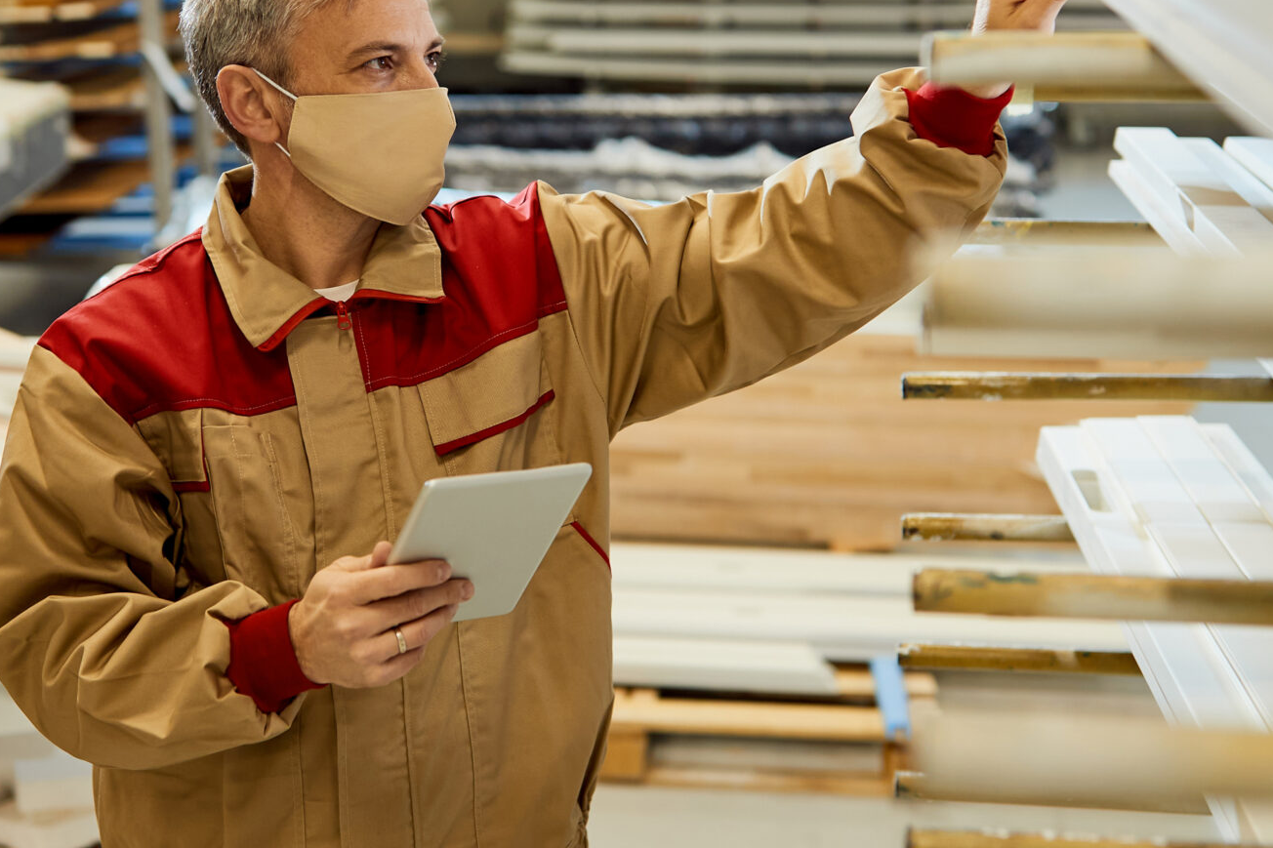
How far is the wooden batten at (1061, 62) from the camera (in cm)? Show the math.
Edge pixels: (923, 65), (1175, 67)
True span ≈ 15.4 cm
Span in pixels = √((1175 - 923)² + (67 - 65)²) = 252 px
Focal length ≈ 1660 px
Depth = focal length · true span / span in pixels = 1660 · 15.4 / 252 = 101.4 cm
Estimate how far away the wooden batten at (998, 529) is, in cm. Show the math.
Edge pixels: (900, 526), (1070, 528)
True span ≈ 17.2 cm
Span in pixels = √((1070 - 900)² + (528 - 526)²) = 170 px
Depth = focal length · true span / span in pixels = 1660 · 17.2 / 170 = 168.0 cm
